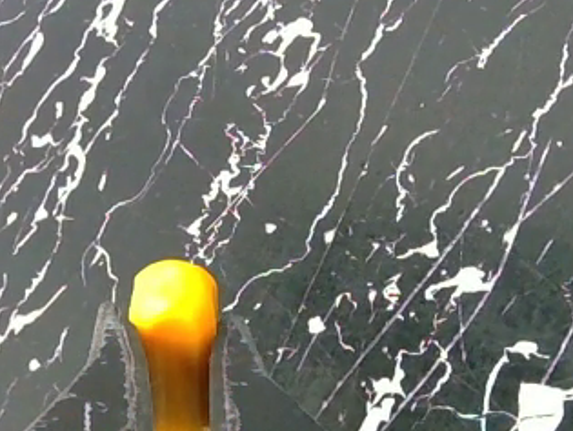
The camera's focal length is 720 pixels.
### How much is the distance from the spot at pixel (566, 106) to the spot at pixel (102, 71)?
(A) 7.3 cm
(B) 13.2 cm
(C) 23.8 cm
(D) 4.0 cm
(C) 23.8 cm

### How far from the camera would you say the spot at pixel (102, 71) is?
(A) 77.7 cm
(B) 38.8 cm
(B) 38.8 cm

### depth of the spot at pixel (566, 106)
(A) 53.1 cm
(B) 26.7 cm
(B) 26.7 cm

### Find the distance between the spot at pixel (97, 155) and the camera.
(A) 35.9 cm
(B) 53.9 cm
(A) 35.9 cm

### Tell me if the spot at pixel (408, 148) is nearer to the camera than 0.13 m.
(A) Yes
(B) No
(B) No

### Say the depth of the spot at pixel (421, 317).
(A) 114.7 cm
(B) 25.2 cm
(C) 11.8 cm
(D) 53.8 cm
(B) 25.2 cm

